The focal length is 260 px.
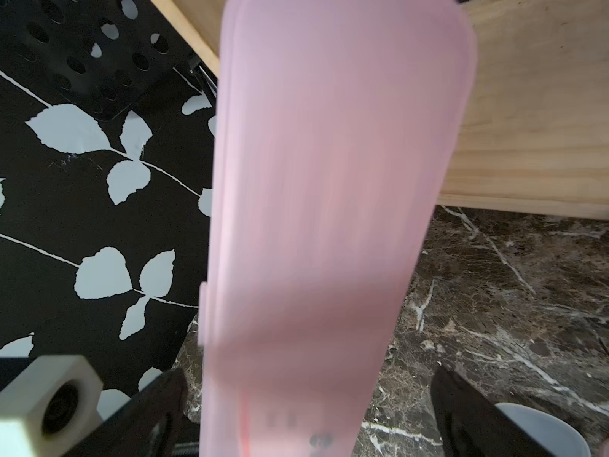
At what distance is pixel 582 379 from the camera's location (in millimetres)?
248

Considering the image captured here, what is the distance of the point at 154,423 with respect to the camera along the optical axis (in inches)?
2.94

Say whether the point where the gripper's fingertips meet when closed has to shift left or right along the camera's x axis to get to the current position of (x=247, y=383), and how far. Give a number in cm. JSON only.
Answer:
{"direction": "left", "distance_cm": 2.4}

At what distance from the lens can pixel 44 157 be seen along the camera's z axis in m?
0.425

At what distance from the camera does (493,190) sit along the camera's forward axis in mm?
165

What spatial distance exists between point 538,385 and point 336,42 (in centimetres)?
36.5

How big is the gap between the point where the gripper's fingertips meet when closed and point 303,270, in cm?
3.9

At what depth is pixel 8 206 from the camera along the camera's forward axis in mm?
400

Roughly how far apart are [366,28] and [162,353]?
0.702 m

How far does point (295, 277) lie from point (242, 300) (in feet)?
0.072

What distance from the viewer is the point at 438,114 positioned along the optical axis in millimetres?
74

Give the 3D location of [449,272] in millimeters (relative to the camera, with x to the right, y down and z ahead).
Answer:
(202, 57, 354)

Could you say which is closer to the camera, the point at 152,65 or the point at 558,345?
the point at 558,345

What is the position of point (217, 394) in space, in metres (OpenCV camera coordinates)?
(-0.037, 0.066, 0.107)

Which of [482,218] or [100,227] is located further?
[100,227]

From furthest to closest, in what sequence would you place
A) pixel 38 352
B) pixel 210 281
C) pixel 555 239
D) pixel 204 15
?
pixel 38 352
pixel 555 239
pixel 204 15
pixel 210 281

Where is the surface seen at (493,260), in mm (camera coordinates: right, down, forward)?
(246, 39, 332)

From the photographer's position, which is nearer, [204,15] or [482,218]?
[204,15]

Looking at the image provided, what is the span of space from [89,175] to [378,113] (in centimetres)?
57.4

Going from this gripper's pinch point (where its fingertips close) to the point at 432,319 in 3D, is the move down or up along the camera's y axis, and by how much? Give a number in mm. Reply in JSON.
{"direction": "down", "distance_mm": 61}

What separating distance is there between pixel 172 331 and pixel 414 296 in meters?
0.542

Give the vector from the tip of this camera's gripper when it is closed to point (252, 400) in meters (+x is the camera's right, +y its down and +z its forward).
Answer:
(-0.023, 0.014, 0.012)

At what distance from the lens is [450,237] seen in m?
0.373

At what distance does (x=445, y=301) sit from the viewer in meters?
0.340

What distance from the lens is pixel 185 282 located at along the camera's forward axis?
61.1cm

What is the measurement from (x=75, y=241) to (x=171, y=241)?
0.162 metres

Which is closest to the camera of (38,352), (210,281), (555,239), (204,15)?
(210,281)
